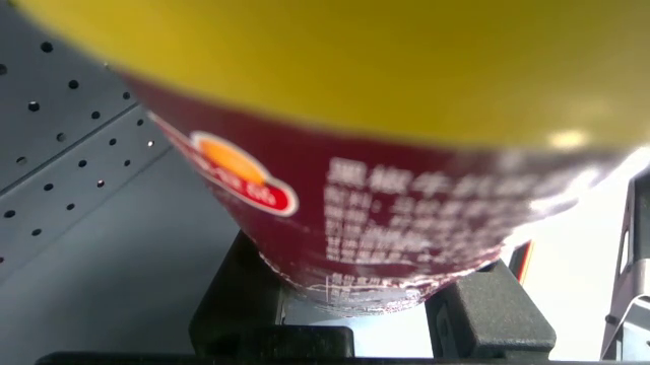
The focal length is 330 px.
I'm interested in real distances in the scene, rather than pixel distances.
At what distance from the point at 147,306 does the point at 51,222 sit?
9.2cm

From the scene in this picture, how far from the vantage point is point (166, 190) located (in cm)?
26.8

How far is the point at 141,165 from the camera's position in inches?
10.78

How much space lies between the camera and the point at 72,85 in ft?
0.68

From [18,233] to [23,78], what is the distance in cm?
10.2

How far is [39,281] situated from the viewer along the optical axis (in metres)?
0.22

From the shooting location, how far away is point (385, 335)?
0.708ft

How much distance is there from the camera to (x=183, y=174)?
27.8 cm

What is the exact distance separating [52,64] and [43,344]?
16.7 centimetres

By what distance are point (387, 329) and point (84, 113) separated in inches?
9.59

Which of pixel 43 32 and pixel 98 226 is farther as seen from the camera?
pixel 98 226

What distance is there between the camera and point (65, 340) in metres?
0.20

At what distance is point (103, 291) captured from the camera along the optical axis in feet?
0.72

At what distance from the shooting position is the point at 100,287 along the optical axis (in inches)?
8.74

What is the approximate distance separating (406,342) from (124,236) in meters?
0.21

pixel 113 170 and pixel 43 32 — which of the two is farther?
pixel 113 170

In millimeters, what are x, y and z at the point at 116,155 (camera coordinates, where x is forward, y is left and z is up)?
(250, 157, 23)

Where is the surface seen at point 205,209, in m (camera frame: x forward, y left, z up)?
(0.261, 0.093, -0.019)

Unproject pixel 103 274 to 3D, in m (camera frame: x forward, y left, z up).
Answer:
(0.227, 0.152, -0.061)

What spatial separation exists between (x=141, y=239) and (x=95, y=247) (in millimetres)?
31
